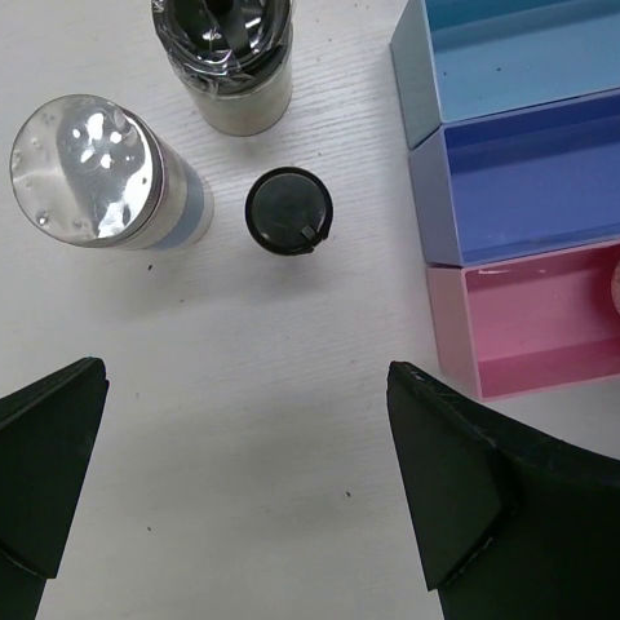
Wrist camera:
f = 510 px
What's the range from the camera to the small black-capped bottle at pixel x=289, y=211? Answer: about 236 millimetres
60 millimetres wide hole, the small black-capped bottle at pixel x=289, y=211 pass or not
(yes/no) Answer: yes
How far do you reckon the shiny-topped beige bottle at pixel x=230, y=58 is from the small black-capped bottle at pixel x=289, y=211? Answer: about 72 millimetres
